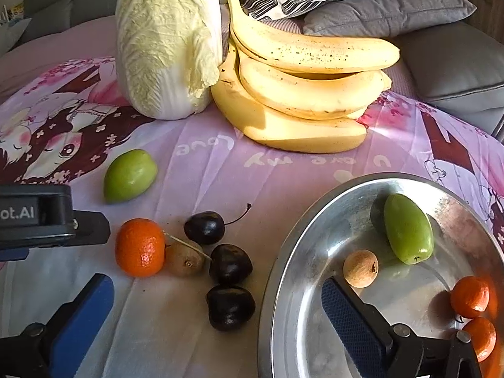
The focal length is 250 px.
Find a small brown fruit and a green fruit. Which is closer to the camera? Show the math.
Small brown fruit: pixel (185, 260), depth ≈ 16.1 cm
Green fruit: pixel (129, 175), depth ≈ 19.9 cm
Compare the depths: 16.1 < 19.9
Closer to the camera: small brown fruit
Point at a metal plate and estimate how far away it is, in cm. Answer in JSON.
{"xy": [294, 324], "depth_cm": 13.6}
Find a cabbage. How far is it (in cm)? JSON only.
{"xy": [168, 42], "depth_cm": 18.0}
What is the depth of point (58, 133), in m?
0.29
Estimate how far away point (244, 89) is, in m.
0.23
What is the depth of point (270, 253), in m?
0.17
